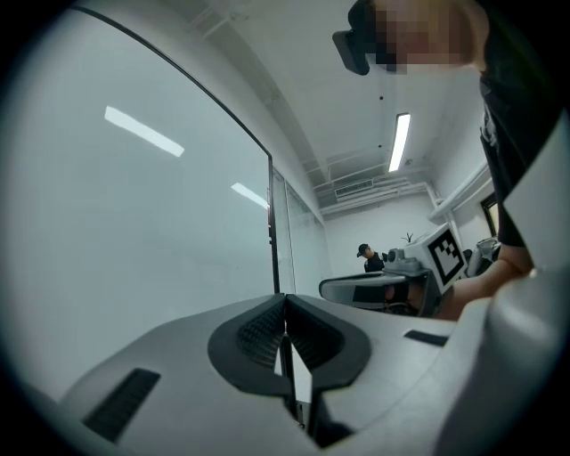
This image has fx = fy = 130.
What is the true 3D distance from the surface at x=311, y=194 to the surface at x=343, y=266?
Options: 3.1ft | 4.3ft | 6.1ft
6.1ft
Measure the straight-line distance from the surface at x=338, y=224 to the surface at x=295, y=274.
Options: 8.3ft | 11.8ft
8.3ft
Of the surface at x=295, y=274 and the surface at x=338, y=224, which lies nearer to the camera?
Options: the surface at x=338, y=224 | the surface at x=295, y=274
the surface at x=295, y=274
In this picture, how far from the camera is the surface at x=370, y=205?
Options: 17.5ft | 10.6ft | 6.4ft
10.6ft
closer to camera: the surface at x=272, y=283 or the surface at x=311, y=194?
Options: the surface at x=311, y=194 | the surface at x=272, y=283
the surface at x=272, y=283
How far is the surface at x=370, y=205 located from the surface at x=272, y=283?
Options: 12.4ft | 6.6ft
12.4ft
